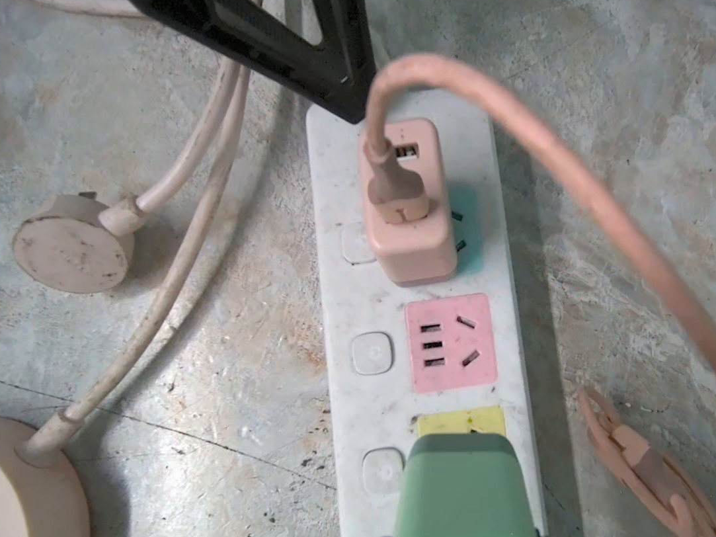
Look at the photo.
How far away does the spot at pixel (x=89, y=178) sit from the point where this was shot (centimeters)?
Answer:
24.8 cm.
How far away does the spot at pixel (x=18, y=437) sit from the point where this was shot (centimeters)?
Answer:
21.3 cm.
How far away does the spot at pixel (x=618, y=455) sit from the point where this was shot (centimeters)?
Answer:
15.6 cm.
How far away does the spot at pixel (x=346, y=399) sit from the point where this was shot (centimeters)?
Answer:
17.4 cm.
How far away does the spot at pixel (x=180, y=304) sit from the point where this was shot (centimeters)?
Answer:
22.7 cm.
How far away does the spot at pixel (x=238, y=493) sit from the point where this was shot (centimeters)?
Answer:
20.4 cm.
